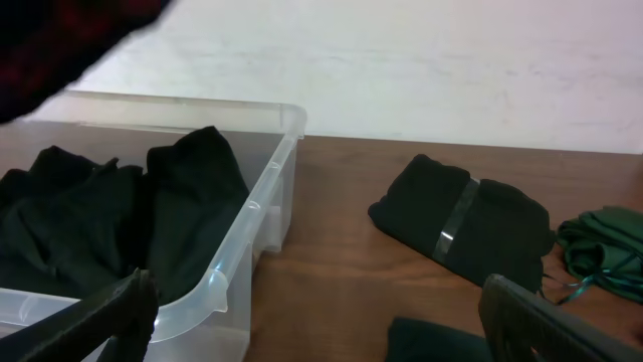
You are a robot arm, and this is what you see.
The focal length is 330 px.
In which direction, left or right, would the dark green cloth at 423,341 travel across the frame if it were taken away from the middle? -> right
To tow the dark green cloth at 423,341 toward the nearer side edge of the picture, do you pull it left? -> no
